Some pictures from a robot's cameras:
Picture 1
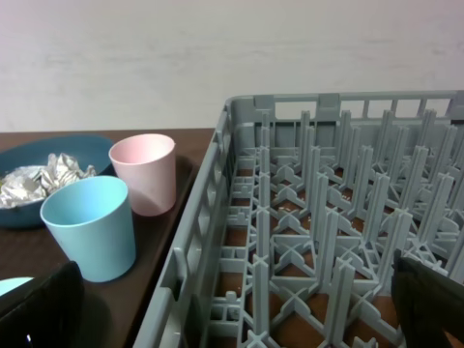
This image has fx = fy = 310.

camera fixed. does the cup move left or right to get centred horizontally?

Right.

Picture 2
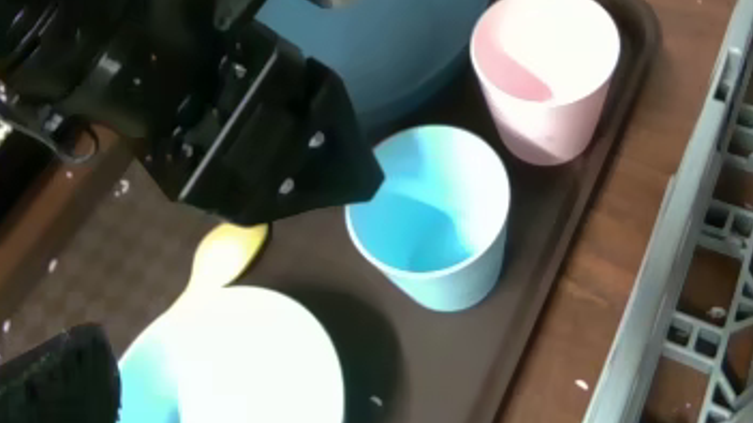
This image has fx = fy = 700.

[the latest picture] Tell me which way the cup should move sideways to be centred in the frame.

Left.

